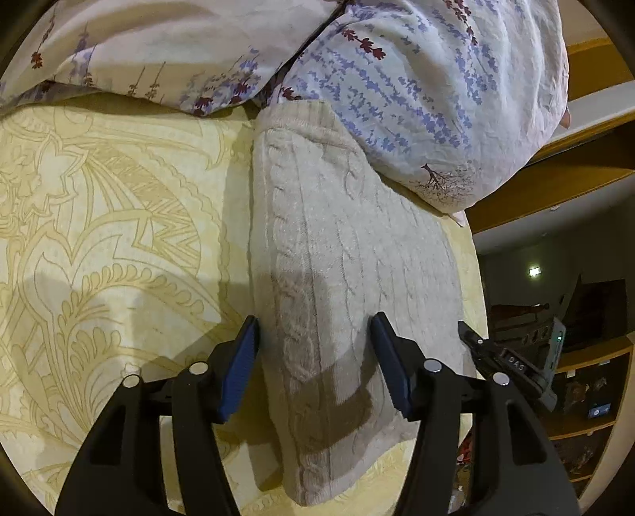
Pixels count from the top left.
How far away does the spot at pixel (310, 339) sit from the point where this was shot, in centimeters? 11.4 centimeters
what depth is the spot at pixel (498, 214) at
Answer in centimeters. 127.7 centimeters
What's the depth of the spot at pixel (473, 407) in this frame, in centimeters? 6.0 centimeters
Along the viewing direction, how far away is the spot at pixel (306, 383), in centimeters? 10.5 centimeters
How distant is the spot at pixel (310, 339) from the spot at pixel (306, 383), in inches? 0.9 inches
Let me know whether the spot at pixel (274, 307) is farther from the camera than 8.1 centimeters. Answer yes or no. Yes
